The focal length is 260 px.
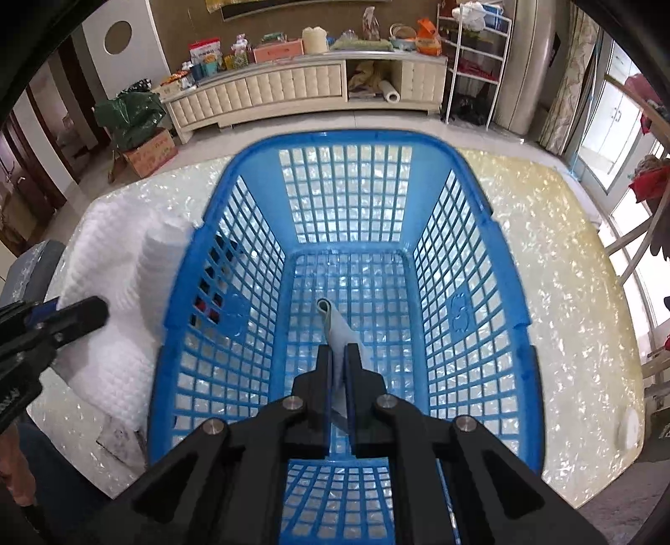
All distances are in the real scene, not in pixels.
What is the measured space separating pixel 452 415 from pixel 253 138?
147.4 cm

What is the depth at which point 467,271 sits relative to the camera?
151 millimetres

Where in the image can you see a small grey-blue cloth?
(335, 322)

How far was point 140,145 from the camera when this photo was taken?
1.032 m

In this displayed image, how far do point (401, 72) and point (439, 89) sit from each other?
0.248 m

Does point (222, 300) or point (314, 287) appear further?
point (314, 287)

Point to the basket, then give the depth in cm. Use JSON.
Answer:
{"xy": [347, 138], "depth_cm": 17.6}

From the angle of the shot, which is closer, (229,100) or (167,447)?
(167,447)

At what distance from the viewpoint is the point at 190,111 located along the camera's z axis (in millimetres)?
1120

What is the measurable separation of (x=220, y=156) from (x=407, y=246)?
51.10 inches

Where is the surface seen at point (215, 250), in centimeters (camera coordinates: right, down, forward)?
(-7.4, -2.1, 14.3)

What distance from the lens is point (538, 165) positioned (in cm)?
35.5

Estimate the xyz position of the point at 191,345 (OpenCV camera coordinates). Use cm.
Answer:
(-7.6, 3.1, 11.7)

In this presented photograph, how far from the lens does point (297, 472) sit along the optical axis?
0.151 metres

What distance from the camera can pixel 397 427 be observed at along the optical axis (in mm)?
65

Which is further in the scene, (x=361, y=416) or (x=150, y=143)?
(x=150, y=143)

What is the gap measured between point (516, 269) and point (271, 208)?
0.195m

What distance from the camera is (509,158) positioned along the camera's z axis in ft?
1.185

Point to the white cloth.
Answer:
(117, 268)

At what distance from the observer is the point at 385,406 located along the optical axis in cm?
7.5
